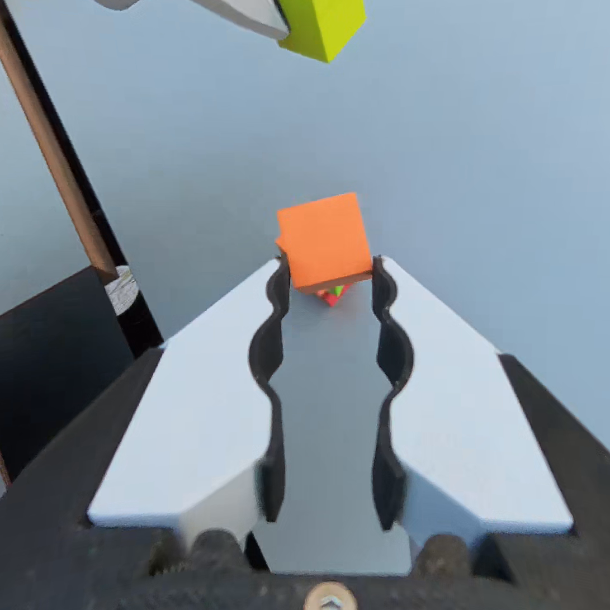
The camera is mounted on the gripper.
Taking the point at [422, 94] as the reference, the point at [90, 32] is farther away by 1.9 inches.
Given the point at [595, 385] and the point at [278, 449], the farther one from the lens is the point at [595, 385].
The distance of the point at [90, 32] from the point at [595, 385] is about 15.7 inches.
